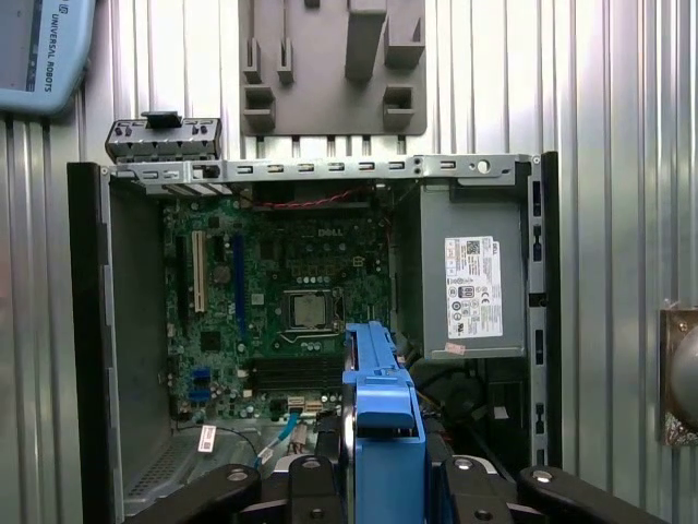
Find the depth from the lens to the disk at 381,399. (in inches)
About 5.2in
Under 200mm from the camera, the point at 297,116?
No
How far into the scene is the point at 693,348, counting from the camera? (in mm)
About 475mm
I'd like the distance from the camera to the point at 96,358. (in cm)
About 31.3cm
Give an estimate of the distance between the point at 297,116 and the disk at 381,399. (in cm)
About 41.0cm
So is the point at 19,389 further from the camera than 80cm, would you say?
No
